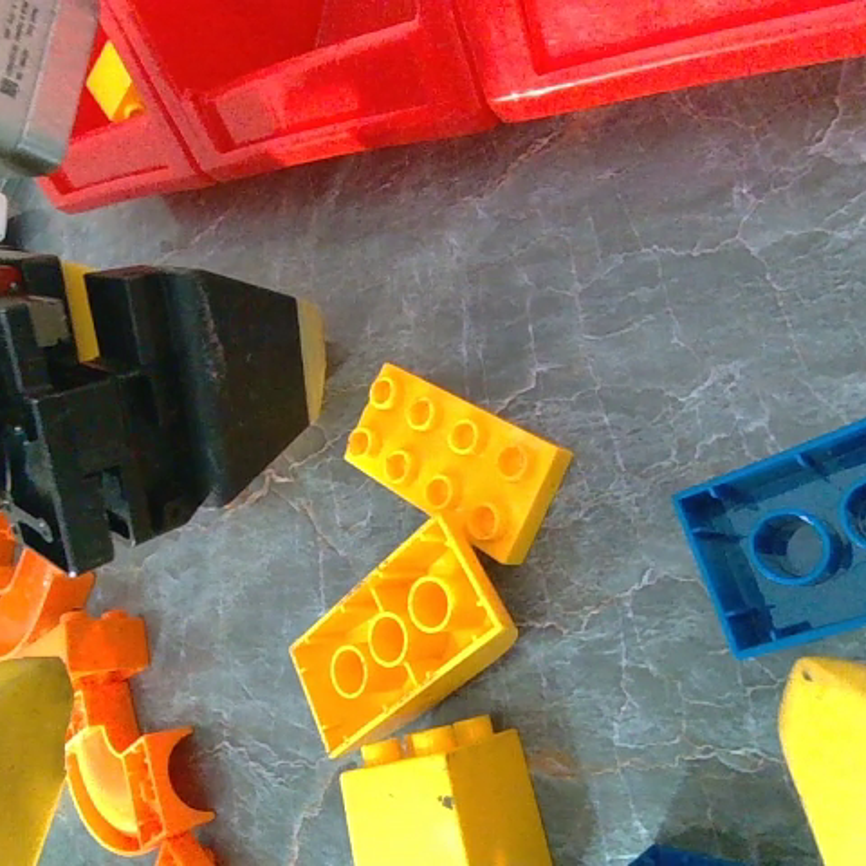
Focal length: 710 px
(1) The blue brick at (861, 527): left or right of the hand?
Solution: right
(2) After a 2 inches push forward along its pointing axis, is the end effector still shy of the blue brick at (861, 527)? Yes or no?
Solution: no
